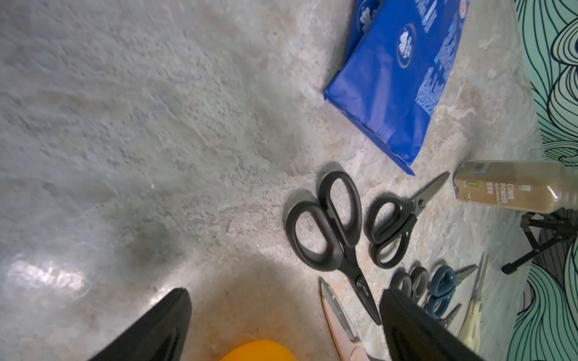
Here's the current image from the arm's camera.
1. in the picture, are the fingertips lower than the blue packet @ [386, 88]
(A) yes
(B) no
A
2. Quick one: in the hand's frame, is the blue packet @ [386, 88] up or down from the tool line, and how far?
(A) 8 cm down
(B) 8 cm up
B
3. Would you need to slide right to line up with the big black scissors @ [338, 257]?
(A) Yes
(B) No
A
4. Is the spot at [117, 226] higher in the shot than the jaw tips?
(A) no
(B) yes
B
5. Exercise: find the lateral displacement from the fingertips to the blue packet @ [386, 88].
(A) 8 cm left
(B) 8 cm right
B
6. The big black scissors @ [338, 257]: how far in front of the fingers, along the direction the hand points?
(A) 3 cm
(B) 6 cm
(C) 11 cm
B
